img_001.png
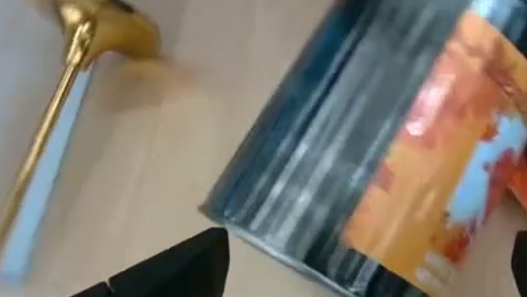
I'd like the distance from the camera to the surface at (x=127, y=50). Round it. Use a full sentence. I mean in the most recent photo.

Relative to the camera, the surface at (x=127, y=50) sits at a depth of 10 inches.

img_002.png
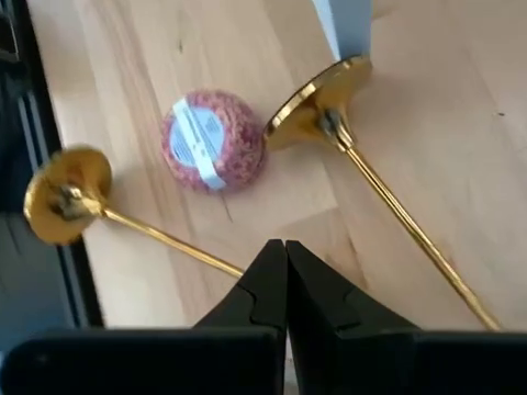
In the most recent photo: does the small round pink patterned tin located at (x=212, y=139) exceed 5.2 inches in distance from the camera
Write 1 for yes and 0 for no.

1

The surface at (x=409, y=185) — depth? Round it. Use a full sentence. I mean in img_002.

As far as I can tell, the surface at (x=409, y=185) is 8 inches from the camera.

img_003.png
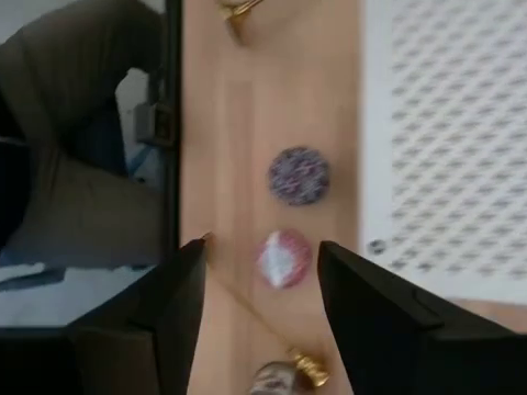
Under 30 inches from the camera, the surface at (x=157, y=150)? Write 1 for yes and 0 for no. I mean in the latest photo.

1

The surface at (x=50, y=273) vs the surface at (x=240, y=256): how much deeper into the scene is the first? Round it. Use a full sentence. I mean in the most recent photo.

The difference in camera distance, the surface at (x=50, y=273) minus the surface at (x=240, y=256), is 18 inches.

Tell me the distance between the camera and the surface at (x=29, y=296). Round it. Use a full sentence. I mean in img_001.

The surface at (x=29, y=296) has a depth from the camera of 9 inches.

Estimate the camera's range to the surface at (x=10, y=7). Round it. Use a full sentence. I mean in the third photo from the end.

The estimated depth of the surface at (x=10, y=7) from the camera is 14 inches.

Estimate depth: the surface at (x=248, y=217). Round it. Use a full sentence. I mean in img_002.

The surface at (x=248, y=217) appears at a camera distance of 9 inches.

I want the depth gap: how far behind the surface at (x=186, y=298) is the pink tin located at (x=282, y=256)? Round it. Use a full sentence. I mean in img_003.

The additional distance from the camera to the pink tin located at (x=282, y=256), beyond the surface at (x=186, y=298), is 11 inches.

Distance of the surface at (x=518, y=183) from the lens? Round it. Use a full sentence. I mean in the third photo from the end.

The surface at (x=518, y=183) lies at roughly 6 inches from the camera.

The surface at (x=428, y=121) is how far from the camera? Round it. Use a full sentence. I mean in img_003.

The camera sees the surface at (x=428, y=121) at a depth of 9 inches.

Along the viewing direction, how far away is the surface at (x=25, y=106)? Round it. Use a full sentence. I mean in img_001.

The z-distance from the camera to the surface at (x=25, y=106) is 12 inches.

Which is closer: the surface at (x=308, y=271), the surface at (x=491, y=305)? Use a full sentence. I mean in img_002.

Between the surface at (x=308, y=271) and the surface at (x=491, y=305), the lens is nearest to the surface at (x=308, y=271).

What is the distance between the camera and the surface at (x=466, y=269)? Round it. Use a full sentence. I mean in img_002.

From where the picture was taken, the surface at (x=466, y=269) is about 7 inches away.

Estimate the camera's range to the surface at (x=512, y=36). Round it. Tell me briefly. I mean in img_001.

The depth of the surface at (x=512, y=36) is 4 inches.

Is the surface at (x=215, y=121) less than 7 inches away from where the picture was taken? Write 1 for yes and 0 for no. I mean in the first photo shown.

0

